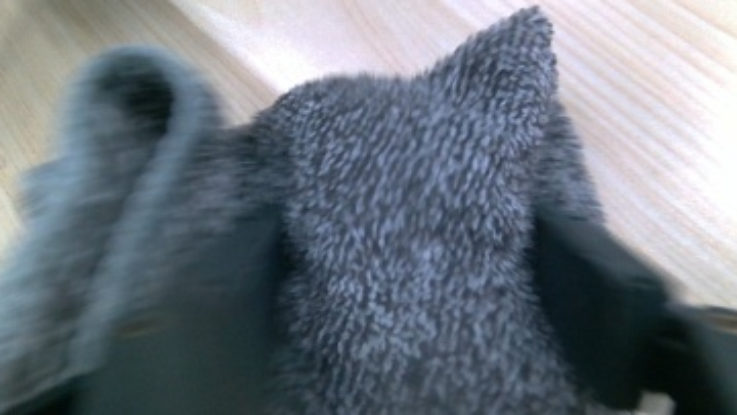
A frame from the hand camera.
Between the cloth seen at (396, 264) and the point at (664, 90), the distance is 4.5 inches.
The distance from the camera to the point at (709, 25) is 5.9 inches.
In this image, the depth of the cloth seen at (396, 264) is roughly 3.3 inches.
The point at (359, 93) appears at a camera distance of 3.9 inches.
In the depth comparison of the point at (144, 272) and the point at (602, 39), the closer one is the point at (144, 272).
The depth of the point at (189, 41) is 5.7 inches.
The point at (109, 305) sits 3.7 inches from the camera.
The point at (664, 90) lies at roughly 5.4 inches from the camera.
